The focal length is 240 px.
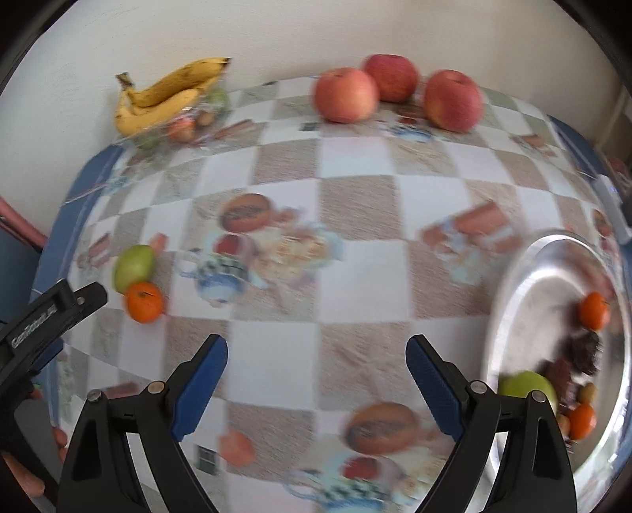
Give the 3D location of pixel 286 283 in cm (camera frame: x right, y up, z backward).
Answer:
(-2.1, -0.9, -17.4)

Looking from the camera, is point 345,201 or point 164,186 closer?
point 345,201

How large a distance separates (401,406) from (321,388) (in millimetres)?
55

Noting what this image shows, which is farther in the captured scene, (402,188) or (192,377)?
(402,188)

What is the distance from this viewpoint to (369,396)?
139 mm

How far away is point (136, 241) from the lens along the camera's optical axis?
21.3 cm

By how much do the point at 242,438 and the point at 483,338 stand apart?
185mm

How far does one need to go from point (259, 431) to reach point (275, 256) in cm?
13.0

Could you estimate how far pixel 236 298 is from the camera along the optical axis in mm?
176

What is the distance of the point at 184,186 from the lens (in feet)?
0.745

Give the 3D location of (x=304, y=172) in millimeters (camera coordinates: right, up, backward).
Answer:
(-9, 89, -205)

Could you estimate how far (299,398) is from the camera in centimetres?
14.4

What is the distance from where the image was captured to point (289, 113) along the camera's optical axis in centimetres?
25.6

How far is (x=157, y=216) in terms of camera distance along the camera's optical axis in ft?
0.718

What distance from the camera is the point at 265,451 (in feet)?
0.429

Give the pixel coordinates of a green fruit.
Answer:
[523, 387]

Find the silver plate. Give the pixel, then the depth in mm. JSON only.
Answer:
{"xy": [514, 300], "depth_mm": 137}

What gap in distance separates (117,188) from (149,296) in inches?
9.93

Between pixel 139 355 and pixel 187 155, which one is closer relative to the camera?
pixel 139 355
